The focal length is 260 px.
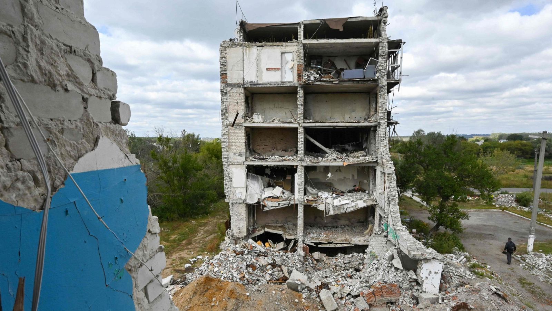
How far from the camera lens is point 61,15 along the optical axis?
221cm

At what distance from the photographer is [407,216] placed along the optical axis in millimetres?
19172

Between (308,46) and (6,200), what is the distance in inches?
517

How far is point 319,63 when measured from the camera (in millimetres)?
14445

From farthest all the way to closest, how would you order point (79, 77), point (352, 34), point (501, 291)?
1. point (352, 34)
2. point (501, 291)
3. point (79, 77)

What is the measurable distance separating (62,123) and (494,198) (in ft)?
108

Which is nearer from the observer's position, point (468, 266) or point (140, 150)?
point (468, 266)

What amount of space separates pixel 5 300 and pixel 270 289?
8.93 m

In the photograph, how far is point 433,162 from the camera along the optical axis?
15602 mm

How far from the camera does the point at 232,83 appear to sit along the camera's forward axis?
13.0 metres

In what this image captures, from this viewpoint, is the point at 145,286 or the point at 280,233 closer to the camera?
the point at 145,286

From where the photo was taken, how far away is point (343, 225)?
15.4m

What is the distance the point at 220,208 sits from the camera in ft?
74.3

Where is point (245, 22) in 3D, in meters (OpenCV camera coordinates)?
(-1.58, -6.78, 13.10)

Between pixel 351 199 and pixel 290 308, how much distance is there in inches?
246

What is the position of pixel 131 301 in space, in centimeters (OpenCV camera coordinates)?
(-157, 158, 278)

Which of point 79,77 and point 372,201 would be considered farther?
point 372,201

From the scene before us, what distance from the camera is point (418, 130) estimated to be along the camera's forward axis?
48875mm

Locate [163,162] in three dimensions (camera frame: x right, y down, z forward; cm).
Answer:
(-796, 50, 1812)

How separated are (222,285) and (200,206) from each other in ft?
40.2

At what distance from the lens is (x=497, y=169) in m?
29.7

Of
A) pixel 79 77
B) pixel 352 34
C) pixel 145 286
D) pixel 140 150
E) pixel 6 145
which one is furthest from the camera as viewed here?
pixel 140 150

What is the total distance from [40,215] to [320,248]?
1468cm
